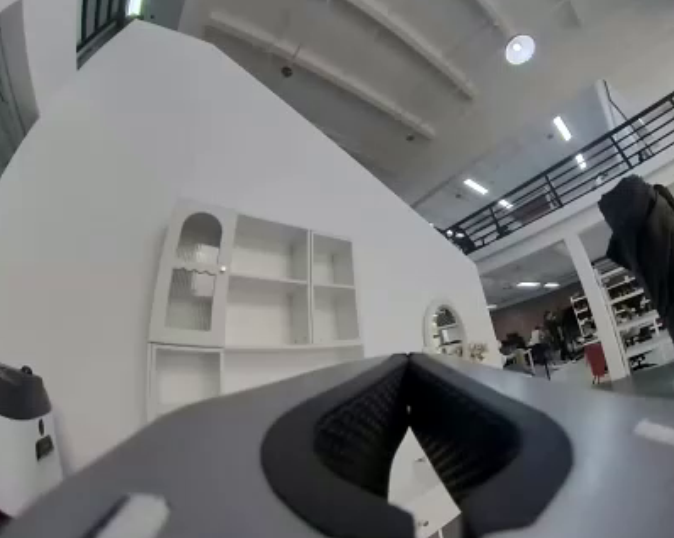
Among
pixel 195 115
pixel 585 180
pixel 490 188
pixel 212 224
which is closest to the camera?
pixel 212 224

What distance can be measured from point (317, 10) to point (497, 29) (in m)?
3.542

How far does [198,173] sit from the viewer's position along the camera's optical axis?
1.470 metres

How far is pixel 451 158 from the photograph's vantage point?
5506 millimetres

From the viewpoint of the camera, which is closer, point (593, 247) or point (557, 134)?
point (593, 247)

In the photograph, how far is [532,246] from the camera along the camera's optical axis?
372.0 centimetres

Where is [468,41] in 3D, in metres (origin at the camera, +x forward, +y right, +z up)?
(3.421, 2.354, 4.574)

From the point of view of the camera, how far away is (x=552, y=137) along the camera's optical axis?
4125mm

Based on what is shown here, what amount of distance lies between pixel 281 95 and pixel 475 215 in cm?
493.9

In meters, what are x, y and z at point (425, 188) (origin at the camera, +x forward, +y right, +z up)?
(6.300, 2.320, 2.155)

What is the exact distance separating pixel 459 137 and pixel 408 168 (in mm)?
1614

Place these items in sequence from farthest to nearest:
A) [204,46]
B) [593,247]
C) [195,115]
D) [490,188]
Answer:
1. [490,188]
2. [593,247]
3. [204,46]
4. [195,115]

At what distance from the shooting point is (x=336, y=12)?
3294 millimetres

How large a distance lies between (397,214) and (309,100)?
3.960m

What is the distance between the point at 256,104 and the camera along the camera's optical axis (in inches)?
74.26

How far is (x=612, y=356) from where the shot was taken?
2.264m

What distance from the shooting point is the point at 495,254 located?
4486 mm

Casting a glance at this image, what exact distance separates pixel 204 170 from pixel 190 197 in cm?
21.4

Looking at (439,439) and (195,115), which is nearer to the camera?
(439,439)

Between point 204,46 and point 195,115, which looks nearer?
point 195,115

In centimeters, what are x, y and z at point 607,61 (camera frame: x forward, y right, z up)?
(217.2, 512.1, 411.6)

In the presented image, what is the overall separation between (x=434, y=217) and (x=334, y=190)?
218.43 inches

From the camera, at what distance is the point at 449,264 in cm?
250.2
